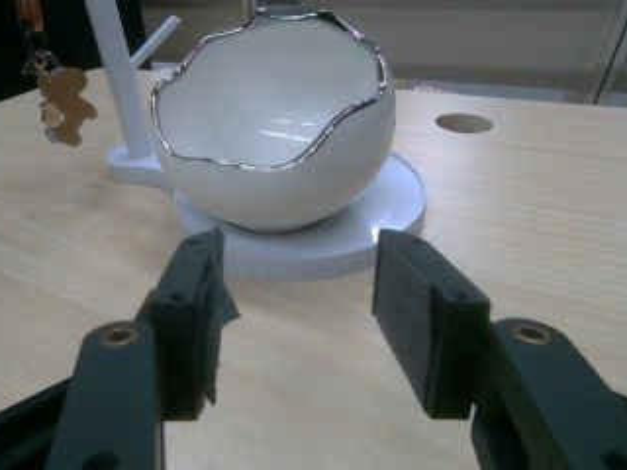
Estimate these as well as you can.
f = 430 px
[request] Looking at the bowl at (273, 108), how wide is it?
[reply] 12.2 centimeters
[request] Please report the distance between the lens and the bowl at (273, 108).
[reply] 28.1 centimeters
